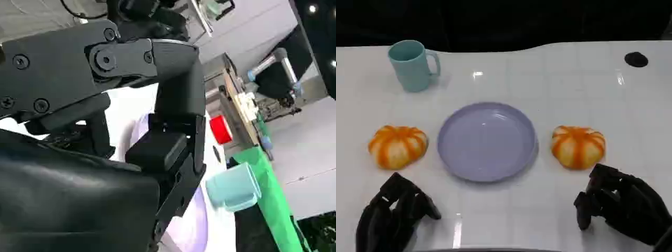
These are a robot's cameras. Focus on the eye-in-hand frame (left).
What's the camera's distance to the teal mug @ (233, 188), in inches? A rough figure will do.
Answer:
around 22 inches
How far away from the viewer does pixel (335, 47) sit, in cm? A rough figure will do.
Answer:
around 360 centimeters
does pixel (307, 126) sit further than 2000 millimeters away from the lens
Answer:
yes
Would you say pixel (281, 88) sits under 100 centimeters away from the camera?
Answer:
no
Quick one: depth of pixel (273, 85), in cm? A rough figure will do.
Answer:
around 270 centimeters
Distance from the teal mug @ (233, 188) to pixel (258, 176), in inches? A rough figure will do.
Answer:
around 25 inches
